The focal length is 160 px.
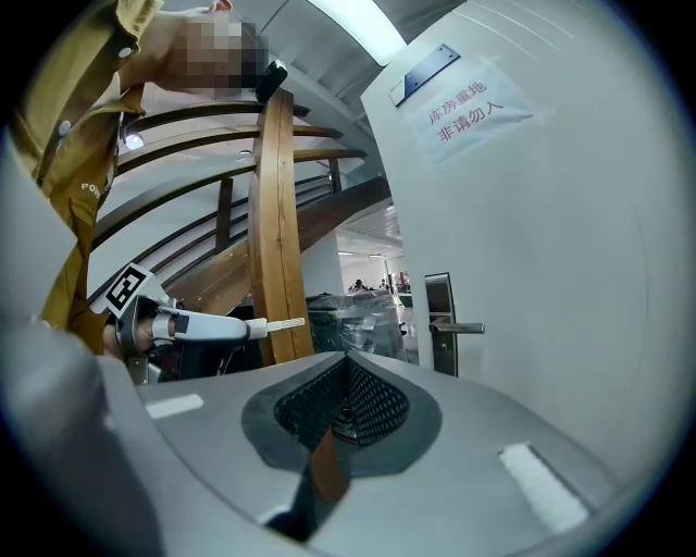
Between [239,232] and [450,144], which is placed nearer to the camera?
[450,144]

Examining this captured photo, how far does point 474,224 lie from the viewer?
1.025ft

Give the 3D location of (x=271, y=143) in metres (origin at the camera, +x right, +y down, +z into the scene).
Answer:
(-0.327, -0.563, 0.547)

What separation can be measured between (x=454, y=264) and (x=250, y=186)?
0.786 m

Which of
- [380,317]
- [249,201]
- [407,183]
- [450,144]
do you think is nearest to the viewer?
[450,144]

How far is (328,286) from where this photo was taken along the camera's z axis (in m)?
2.607

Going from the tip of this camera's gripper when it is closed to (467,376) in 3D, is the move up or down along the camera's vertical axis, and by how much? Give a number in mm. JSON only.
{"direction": "down", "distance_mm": 210}

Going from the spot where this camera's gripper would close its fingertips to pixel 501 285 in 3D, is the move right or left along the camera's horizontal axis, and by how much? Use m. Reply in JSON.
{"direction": "right", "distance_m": 0.333}

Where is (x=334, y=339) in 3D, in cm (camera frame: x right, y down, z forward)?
(-8.8, 40.4, 98.8)

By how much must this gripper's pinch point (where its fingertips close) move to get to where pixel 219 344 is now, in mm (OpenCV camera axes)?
(-126, 18, 29)

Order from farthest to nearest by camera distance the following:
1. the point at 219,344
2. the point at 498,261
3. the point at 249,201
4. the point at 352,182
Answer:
1. the point at 352,182
2. the point at 249,201
3. the point at 498,261
4. the point at 219,344

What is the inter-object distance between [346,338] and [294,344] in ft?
1.686

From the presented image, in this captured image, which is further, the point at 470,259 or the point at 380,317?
the point at 380,317

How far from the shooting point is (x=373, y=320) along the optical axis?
3.410 feet

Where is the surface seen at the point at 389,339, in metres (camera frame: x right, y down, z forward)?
(0.294, 0.457, 1.105)

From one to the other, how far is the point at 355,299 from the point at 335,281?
5.454 ft

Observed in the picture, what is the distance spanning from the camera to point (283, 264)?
0.539 meters

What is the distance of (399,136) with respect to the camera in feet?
1.429

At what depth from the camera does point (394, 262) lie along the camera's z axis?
397.0cm

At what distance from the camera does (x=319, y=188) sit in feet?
9.337

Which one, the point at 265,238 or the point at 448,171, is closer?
the point at 448,171

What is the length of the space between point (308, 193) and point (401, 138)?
104.18 inches

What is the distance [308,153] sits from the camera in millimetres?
781

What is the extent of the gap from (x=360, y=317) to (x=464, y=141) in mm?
958

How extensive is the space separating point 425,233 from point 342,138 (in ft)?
4.094

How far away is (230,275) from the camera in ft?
1.726

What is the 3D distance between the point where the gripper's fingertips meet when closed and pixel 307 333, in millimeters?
503
